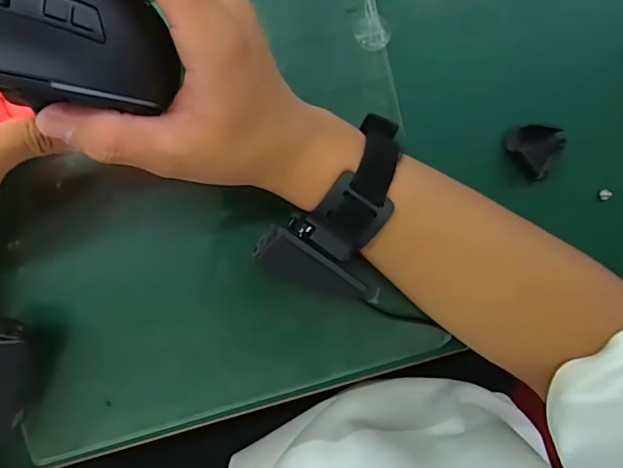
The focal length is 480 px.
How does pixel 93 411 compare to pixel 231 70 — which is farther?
pixel 93 411

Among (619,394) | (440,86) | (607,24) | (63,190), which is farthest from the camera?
(440,86)

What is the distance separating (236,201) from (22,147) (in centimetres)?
12.7

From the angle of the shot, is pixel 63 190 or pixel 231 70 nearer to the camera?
pixel 231 70

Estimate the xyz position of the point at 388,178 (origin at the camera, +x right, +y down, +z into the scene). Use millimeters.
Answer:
(42, -31, 269)

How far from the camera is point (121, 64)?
193 mm

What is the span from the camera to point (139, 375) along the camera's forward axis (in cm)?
31.6

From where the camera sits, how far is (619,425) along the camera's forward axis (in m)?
0.248

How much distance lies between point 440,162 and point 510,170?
0.202 m

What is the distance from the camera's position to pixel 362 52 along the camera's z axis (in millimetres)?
324

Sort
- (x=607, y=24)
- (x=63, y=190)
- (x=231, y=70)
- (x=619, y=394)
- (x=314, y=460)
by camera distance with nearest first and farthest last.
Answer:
1. (x=231, y=70)
2. (x=619, y=394)
3. (x=63, y=190)
4. (x=314, y=460)
5. (x=607, y=24)

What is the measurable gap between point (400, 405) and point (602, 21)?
366 millimetres

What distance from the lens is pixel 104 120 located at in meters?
0.191

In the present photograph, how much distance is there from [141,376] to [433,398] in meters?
0.263

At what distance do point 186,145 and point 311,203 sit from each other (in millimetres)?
81

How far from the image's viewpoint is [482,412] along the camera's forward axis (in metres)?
0.420

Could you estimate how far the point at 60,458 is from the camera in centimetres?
31.0

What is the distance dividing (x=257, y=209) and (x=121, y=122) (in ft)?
0.414

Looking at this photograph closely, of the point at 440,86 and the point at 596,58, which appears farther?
the point at 440,86

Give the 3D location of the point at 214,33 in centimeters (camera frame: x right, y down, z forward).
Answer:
(-4.0, -8.2, 19.4)

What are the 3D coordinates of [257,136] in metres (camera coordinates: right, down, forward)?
(-0.027, -0.048, 0.233)

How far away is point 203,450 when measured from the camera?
18.77 inches

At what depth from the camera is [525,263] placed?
12.21 inches
